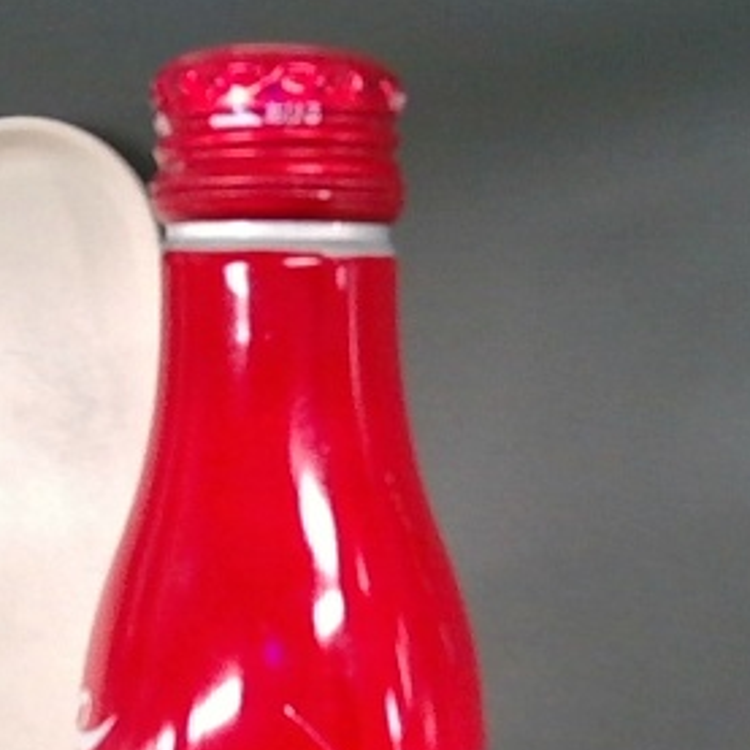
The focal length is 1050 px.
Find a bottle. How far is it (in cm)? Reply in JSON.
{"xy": [280, 721], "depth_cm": 11.0}
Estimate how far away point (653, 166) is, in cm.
29.1
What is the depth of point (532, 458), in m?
0.30
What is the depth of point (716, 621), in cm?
31.4
